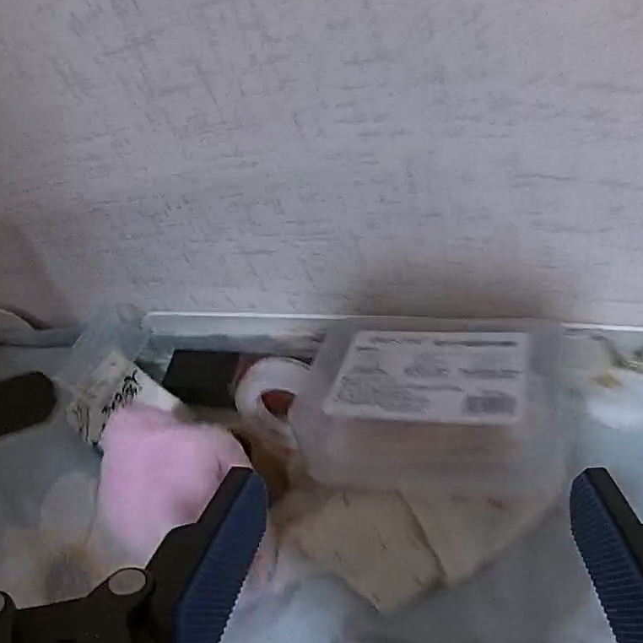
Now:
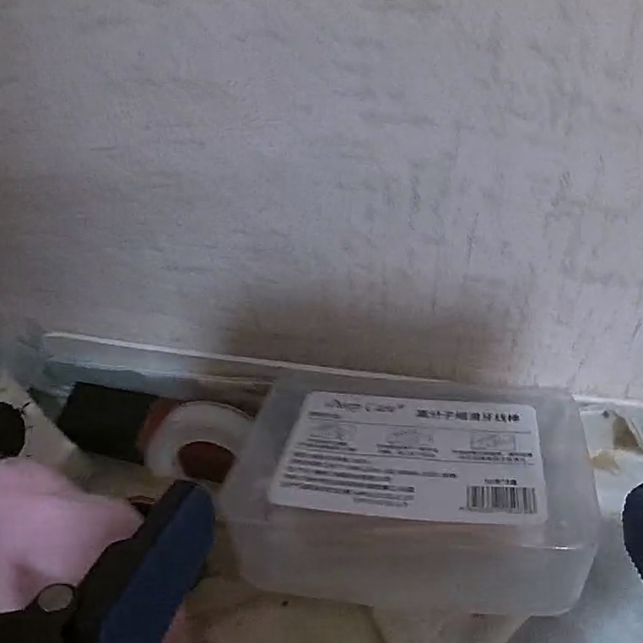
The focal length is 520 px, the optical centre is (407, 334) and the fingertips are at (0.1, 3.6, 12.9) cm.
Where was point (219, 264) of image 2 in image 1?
[279, 246]
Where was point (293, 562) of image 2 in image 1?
[345, 466]
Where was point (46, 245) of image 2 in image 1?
[131, 248]
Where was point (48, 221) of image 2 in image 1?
[128, 230]
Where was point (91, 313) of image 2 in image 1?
[182, 293]
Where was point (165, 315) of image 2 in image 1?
[241, 288]
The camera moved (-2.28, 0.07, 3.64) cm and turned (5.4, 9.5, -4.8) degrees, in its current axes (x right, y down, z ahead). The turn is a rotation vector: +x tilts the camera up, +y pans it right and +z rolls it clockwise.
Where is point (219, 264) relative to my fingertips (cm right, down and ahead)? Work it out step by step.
Same point in image 1: (279, 246)
Lens distortion: too large to triangulate
Depth by eye: about 16.7 cm
Right of the camera: about -6.4 cm
Down from the camera: about -2.4 cm
From the fingertips = (right, down, depth) - fingertips = (-6.4, -2.4, 16.7) - (0.1, 3.6, 12.9) = (-6.5, -6.0, 3.8) cm
Between the fingers? no
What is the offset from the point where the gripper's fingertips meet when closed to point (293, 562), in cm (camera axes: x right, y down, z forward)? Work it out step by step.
Same point in image 1: (345, 466)
Lens distortion: too large to triangulate
Depth by eye: about 9.8 cm
Right of the camera: about -2.4 cm
Down from the camera: about 4.7 cm
From the fingertips = (right, down, depth) - fingertips = (-2.4, 4.7, 9.8) - (0.1, 3.6, 12.9) = (-2.5, 1.1, -3.1) cm
Between the fingers? maybe
